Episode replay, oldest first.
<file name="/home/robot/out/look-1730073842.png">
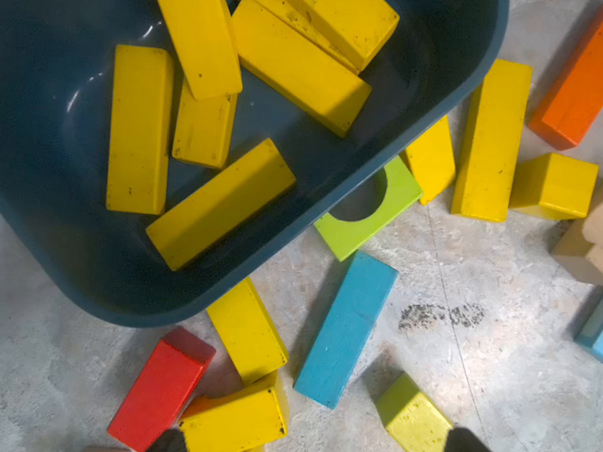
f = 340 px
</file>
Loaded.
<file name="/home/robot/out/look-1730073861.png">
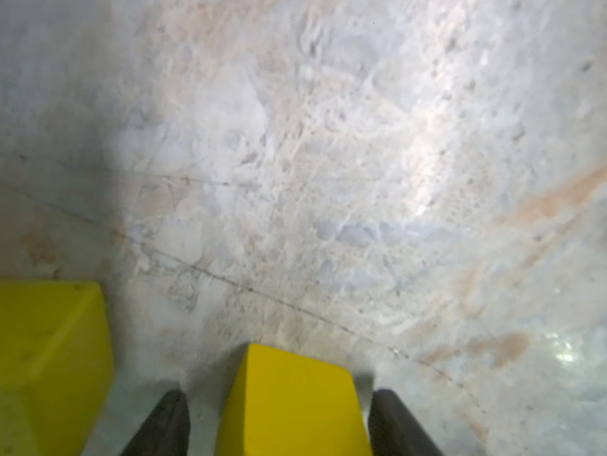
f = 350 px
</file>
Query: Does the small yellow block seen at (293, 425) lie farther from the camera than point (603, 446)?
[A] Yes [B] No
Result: [B]
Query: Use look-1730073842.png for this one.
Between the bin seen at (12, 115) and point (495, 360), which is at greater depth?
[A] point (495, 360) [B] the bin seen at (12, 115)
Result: [A]
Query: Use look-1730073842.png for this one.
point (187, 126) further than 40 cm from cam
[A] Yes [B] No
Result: [B]
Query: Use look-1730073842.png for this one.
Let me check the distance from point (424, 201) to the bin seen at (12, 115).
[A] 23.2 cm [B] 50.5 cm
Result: [A]
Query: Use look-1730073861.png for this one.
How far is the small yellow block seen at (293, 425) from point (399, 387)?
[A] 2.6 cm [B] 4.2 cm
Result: [B]
